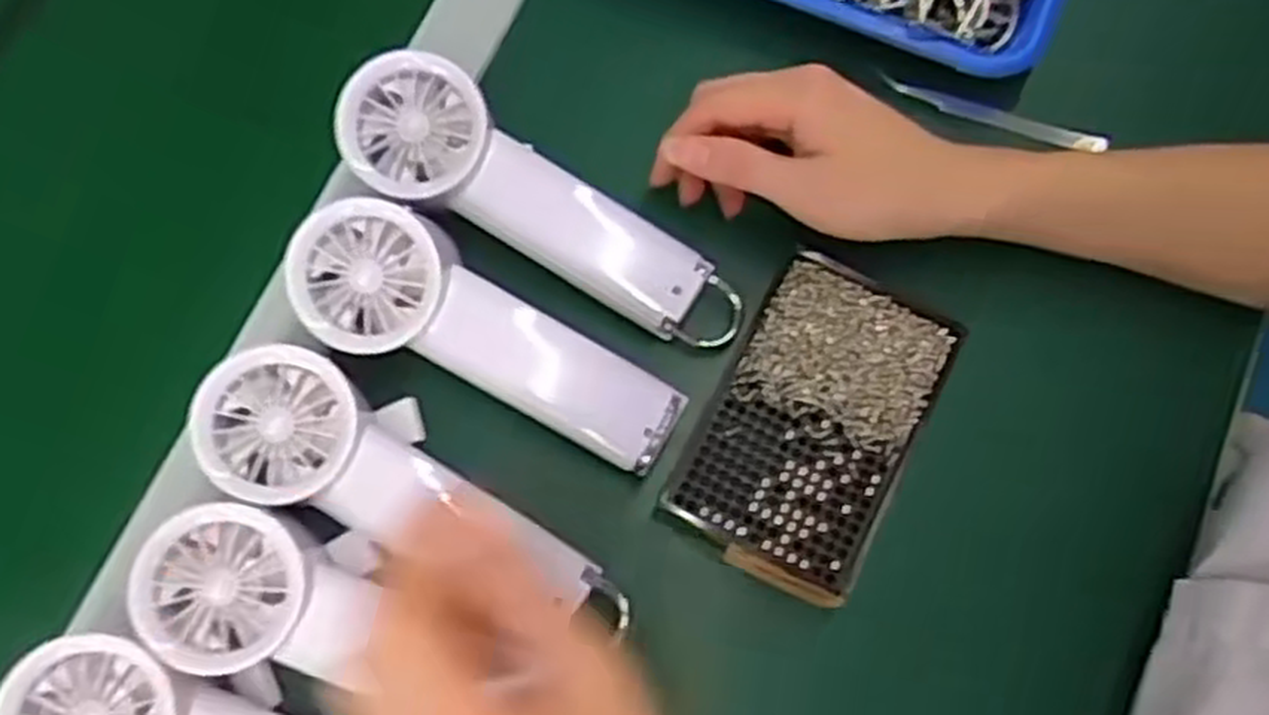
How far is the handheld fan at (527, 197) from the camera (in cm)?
44.1
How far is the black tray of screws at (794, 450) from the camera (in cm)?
43.8
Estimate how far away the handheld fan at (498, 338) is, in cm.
42.1
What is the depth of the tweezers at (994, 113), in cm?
49.4
